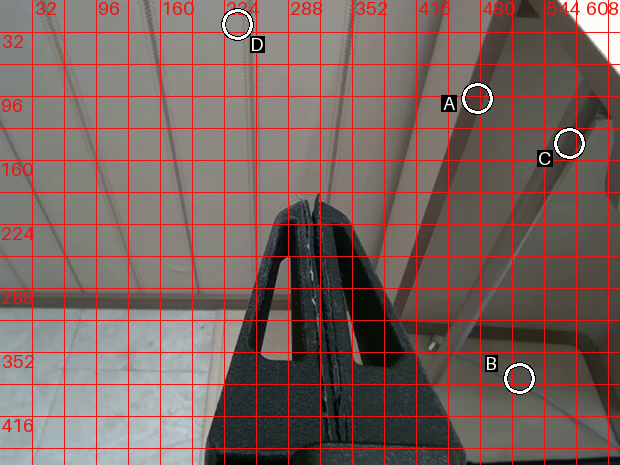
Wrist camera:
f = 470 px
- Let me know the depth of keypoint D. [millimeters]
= 542
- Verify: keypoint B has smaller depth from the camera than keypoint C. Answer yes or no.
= no
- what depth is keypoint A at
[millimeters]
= 438
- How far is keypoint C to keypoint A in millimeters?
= 92
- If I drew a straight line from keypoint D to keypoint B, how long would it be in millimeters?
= 792
